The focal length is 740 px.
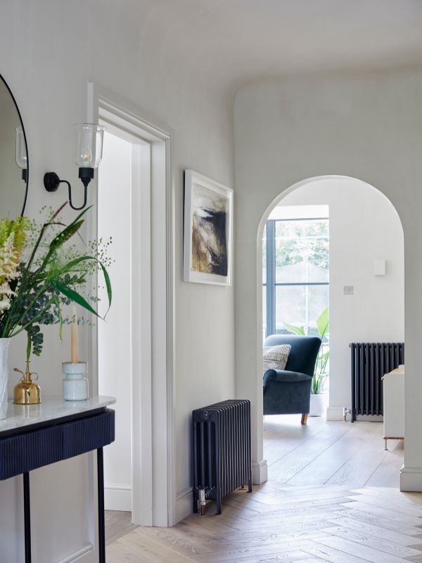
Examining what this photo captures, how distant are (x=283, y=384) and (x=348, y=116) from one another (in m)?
3.28

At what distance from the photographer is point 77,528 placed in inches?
122

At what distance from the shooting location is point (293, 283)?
9125 millimetres

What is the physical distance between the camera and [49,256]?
7.85ft

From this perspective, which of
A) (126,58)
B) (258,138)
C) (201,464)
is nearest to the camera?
(126,58)

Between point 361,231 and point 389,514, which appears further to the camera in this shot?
point 361,231

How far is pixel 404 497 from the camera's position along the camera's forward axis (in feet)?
15.2

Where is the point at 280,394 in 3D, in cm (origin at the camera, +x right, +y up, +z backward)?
(71, -114, -748)

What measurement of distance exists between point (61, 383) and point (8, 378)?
40 cm

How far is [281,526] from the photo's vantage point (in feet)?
13.2

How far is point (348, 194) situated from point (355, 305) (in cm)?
123

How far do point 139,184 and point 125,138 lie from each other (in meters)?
0.27

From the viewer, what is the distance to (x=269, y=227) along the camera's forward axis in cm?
912

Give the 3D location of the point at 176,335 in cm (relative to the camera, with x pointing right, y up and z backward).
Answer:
(-20, -31, -419)

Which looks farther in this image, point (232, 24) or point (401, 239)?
point (401, 239)

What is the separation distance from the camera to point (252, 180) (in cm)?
522

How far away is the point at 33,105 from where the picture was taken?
112 inches

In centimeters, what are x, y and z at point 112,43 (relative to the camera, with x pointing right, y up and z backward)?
(-46, 112, -350)

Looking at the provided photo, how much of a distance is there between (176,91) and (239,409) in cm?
199

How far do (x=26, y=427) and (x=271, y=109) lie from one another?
3.56 metres

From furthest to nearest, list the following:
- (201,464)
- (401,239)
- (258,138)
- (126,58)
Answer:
(401,239), (258,138), (201,464), (126,58)

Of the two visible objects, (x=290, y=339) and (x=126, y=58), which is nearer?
(x=126, y=58)

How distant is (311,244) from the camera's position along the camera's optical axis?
9047 mm
